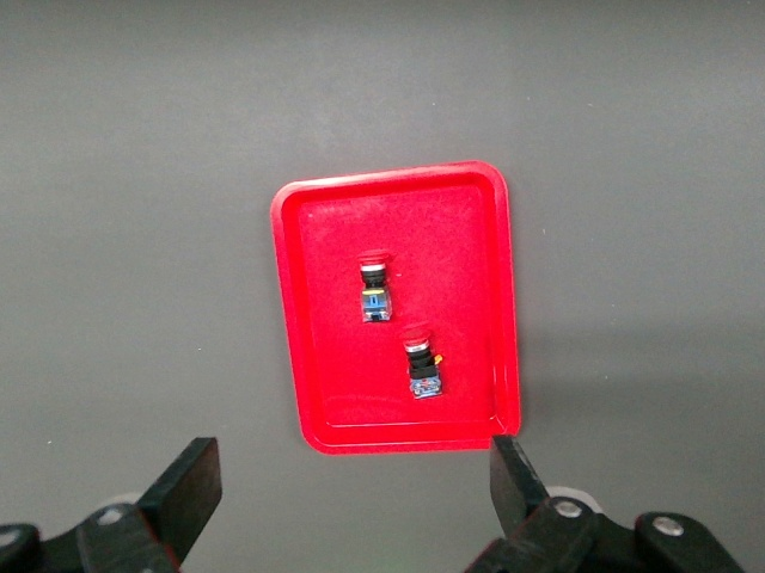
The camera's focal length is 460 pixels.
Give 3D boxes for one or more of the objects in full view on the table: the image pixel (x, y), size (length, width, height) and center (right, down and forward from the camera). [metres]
1. red plastic tray: [445, 228]; [0.328, 0.264, 0.025]; [0.017, 0.035, 0.544] m

